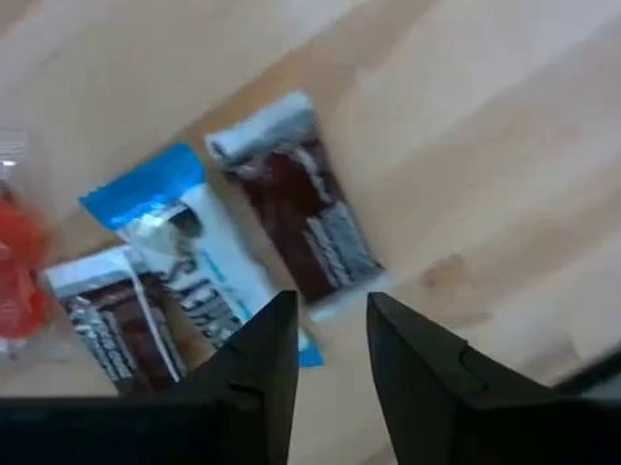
> quick one: does the blue-and-white rectangular packet at (183, 252) move right or left to get to the dark brown mini bar at (305, 221)?
right
> Should the gripper go up or down in the frame to approach the dark brown mini bar at (305, 221)?
up
